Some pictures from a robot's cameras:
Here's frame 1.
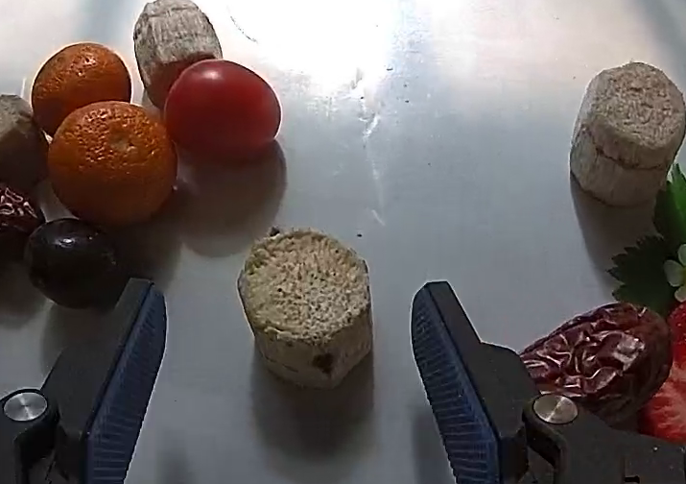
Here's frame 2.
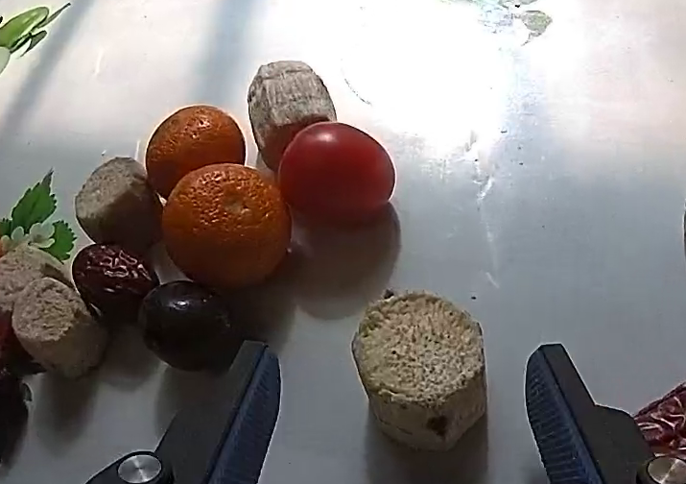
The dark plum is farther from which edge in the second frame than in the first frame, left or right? Left
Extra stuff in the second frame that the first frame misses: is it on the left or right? Left
